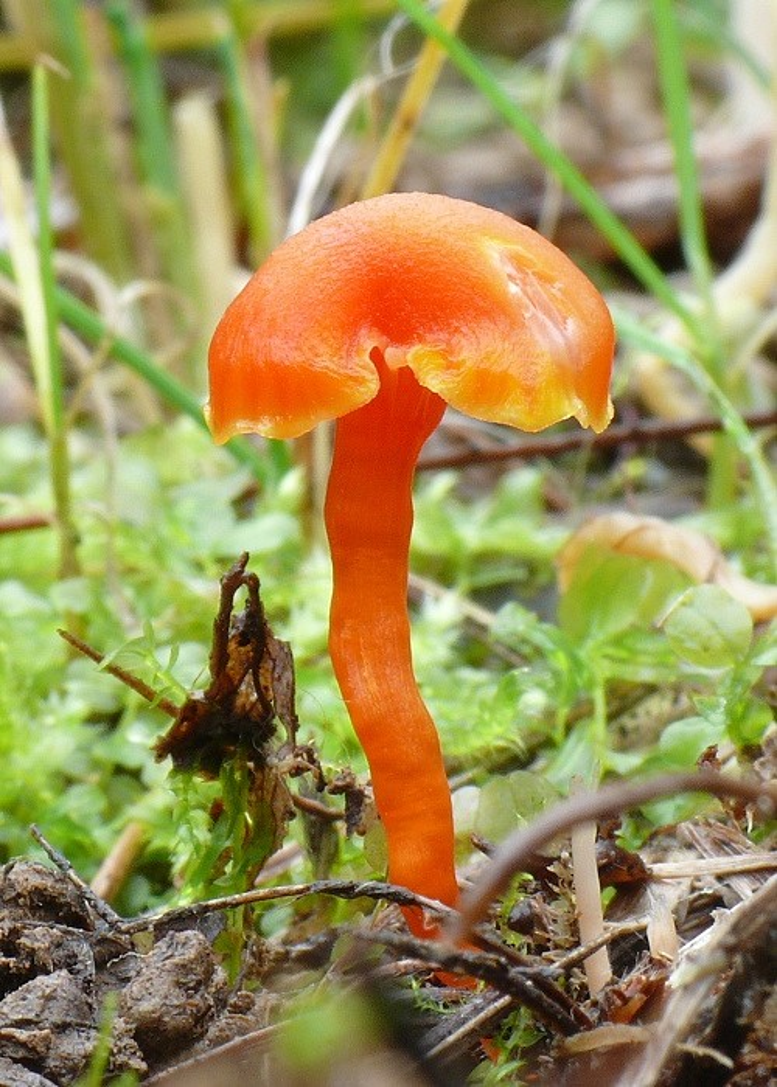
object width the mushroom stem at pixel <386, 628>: 0.5cm.
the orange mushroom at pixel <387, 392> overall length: 4.7cm.
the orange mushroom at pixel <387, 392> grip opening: 2.5cm.
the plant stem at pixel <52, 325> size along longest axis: 4.8cm.
